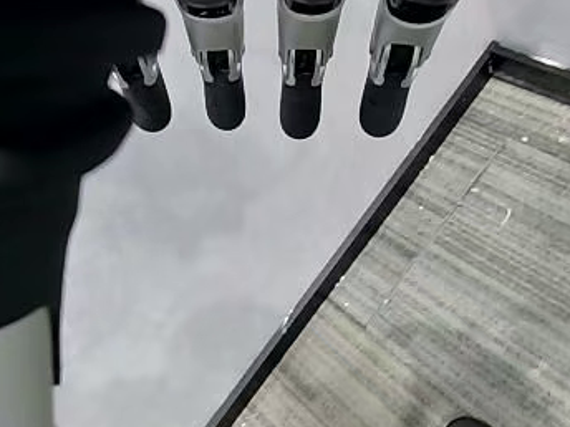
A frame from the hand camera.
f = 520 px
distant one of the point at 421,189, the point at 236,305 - the point at 421,189
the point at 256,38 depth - 40.3 cm
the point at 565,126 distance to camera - 67.1 cm
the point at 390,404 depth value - 63.7 cm
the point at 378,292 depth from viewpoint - 68.7 cm
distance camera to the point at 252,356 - 65.7 cm
